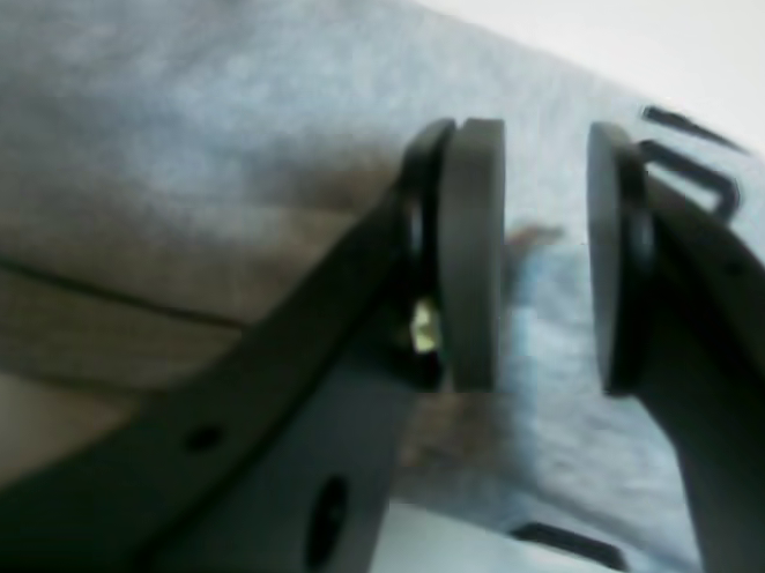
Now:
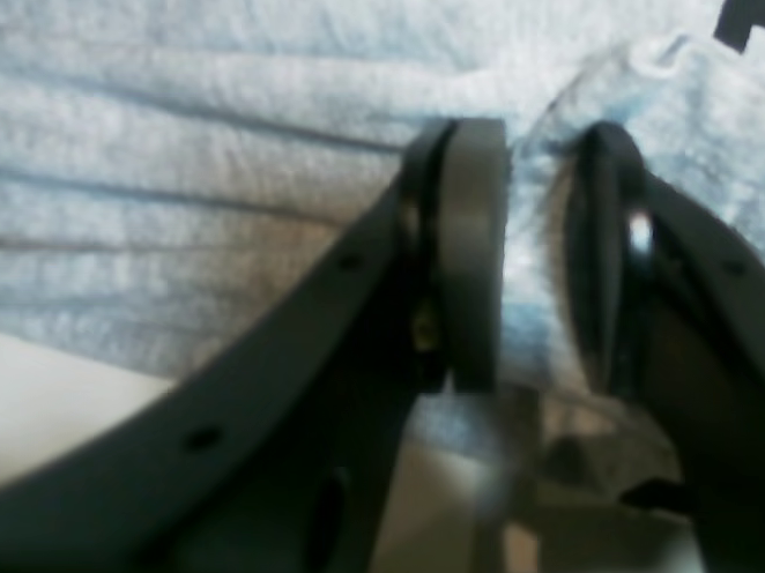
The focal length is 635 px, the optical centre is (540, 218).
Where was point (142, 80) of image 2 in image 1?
[216, 217]
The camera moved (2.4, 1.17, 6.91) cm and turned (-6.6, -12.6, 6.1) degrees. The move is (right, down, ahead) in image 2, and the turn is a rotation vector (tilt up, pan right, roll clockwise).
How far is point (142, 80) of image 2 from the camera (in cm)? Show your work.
In image 1: (216, 217)
Lens distortion: small
Corrected for the turn = (216, 217) rotated by (6.6, 12.6, -6.1) degrees = (373, 171)
Shift in x = 373 - 142 = 231 px
Pixels from centre = 373 - 540 = -167 px
Depth = (focal length · move right - pixels from centre · move ahead) / shift = (635 · 2.4 - (-167) · 6.91) / 231 = (1524 - (-1153.97)) / 231 = 2677.97 / 231 = 11.6 cm
